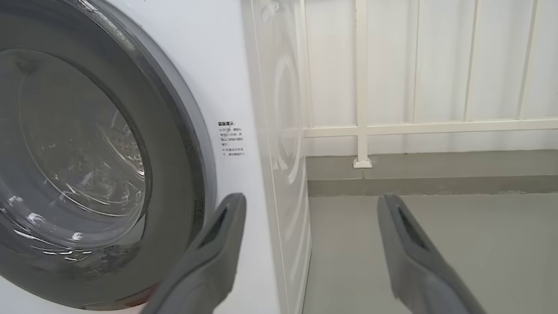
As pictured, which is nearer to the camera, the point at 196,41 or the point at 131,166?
the point at 196,41

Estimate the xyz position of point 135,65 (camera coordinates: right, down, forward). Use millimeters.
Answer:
(-159, -101, 385)

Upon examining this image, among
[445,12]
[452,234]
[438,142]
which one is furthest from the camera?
[438,142]

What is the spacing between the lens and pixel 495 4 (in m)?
1.282

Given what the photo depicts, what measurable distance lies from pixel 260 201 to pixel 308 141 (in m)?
1.111

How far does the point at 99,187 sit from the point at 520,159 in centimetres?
151.9

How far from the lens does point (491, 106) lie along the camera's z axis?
4.585ft

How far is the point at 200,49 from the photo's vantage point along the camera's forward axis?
1.366 ft

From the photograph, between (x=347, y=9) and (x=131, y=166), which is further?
(x=347, y=9)

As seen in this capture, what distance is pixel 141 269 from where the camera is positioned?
0.505 metres

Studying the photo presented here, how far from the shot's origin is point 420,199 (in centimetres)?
124.3

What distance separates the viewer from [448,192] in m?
1.258

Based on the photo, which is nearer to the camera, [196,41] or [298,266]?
[196,41]

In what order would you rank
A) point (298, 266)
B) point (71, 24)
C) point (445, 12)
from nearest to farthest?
1. point (71, 24)
2. point (298, 266)
3. point (445, 12)

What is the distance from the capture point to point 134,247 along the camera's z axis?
508 millimetres

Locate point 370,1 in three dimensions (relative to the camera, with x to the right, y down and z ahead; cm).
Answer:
(36.5, -62.5, 135.4)

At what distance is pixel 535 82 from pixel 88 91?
5.342 feet

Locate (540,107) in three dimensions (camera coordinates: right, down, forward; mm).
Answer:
(1137, -218, 1377)

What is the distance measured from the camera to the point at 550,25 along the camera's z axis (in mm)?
1290

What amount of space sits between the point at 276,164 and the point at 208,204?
5.50 inches

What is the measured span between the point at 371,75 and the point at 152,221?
1.204 m

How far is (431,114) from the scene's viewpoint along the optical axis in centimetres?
144.1

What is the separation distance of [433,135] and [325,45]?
2.065ft
